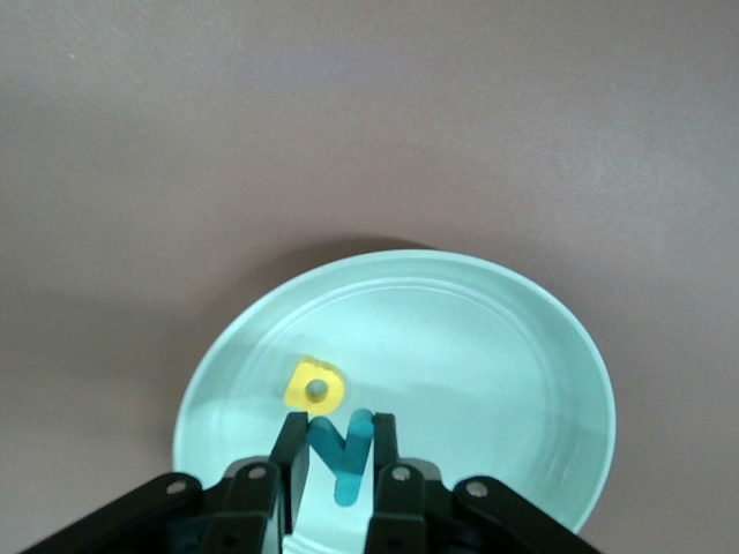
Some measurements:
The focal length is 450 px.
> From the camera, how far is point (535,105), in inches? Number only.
7.3
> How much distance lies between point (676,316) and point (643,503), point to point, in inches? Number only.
4.5
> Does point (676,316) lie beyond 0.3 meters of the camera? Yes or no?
No.
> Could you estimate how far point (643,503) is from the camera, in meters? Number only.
0.252
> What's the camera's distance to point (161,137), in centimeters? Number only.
17.7
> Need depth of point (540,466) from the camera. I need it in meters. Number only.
0.224
